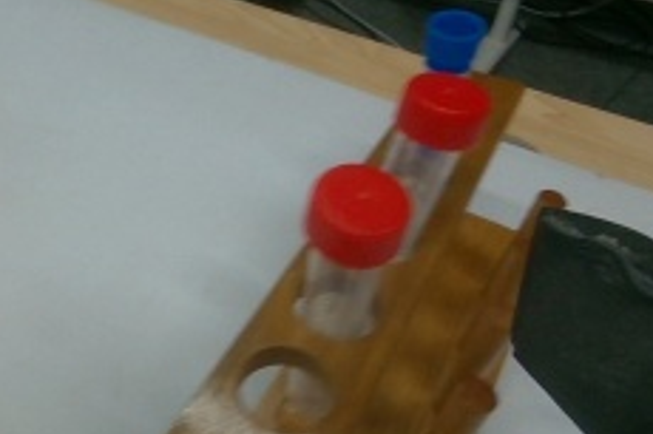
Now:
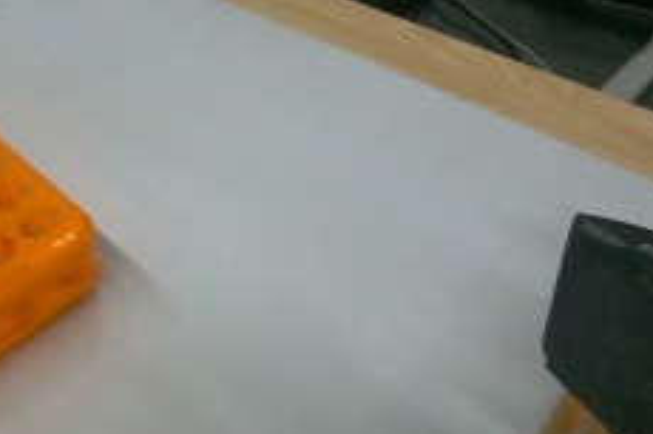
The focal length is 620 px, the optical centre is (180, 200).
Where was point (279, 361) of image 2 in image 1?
[85, 298]
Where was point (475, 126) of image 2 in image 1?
[281, 81]
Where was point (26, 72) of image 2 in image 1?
out of view
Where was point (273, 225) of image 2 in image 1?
[89, 181]
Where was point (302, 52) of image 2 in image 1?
[128, 28]
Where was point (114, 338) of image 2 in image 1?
out of view
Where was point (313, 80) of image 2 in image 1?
[137, 52]
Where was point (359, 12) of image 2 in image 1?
out of view
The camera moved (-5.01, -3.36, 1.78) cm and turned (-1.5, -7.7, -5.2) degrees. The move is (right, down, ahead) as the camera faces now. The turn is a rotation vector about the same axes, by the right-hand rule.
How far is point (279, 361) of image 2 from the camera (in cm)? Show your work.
In image 1: (85, 298)
Lens distortion: small
Without the rotation = (85, 298) rotated by (1.5, 7.7, 5.2) degrees = (162, 275)
Disparity in x = 162 - 279 = -117 px
Pixels from centre = 162 - 180 = -18 px
Depth = (focal length * move right - pixels from centre * move ahead) / disparity = (620 * (-5.01) - (-18) * 1.78) / (-117) = (-3106.2 - (-32.04)) / (-117) = -3074.16 / (-117) = 26.3 cm
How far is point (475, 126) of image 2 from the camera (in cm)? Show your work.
In image 1: (281, 81)
Lens distortion: small
Without the rotation = (281, 81) rotated by (1.5, 7.7, 5.2) degrees = (381, 74)
Disparity in x = 381 - 475 = -94 px
Pixels from centre = 381 - 180 = 201 px
Depth = (focal length * move right - pixels from centre * move ahead) / disparity = (620 * (-5.01) - 201 * 1.78) / (-94) = (-3106.2 - 357.78) / (-94) = -3463.98 / (-94) = 36.9 cm
